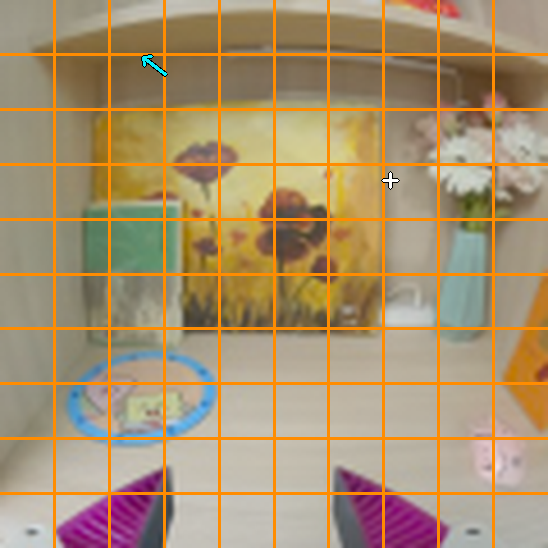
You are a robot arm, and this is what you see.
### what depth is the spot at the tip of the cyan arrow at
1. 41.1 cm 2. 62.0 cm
2. 62.0 cm

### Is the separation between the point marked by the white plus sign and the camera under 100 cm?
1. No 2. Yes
2. Yes

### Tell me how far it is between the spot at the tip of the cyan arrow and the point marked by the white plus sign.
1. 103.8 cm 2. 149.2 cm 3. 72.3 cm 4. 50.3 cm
4. 50.3 cm

